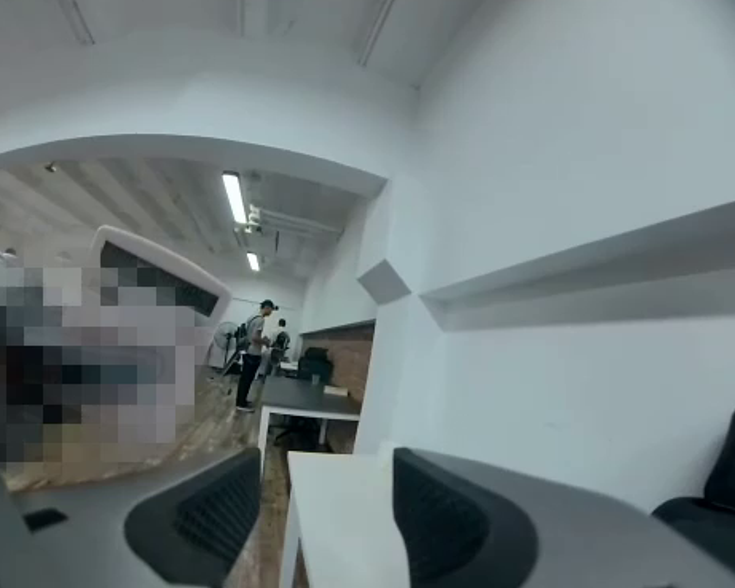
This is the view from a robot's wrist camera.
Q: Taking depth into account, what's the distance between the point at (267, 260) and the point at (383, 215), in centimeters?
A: Approx. 448 centimeters
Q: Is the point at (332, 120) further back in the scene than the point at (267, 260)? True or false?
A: False
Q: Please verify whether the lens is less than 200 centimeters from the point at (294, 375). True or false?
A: False
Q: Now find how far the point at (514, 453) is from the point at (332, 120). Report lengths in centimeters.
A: Approx. 181 centimeters
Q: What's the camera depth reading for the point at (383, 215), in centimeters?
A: Approx. 130 centimeters
